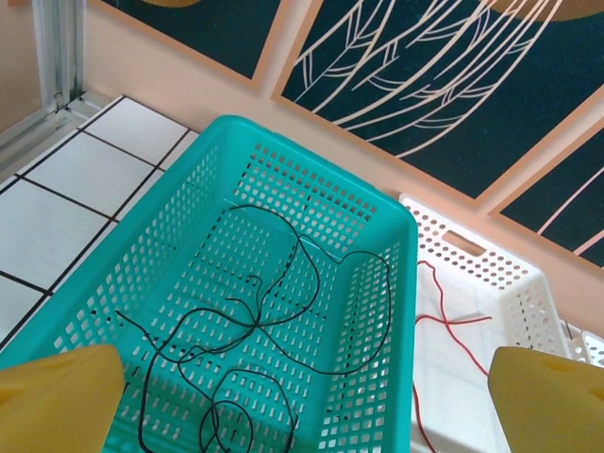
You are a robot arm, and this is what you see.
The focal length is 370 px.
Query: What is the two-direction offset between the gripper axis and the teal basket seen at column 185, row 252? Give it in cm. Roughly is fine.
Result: left by 13; down by 13
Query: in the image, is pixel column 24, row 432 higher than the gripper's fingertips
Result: no
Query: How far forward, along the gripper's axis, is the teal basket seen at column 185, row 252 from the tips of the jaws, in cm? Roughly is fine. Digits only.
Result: 28
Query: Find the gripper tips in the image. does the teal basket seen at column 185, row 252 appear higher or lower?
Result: higher
